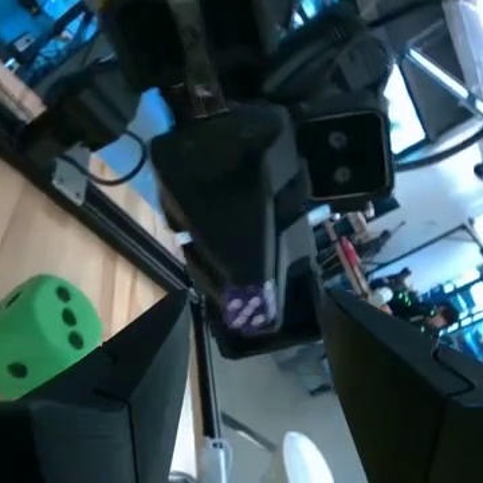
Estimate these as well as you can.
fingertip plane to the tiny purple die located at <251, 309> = 2.0 cm
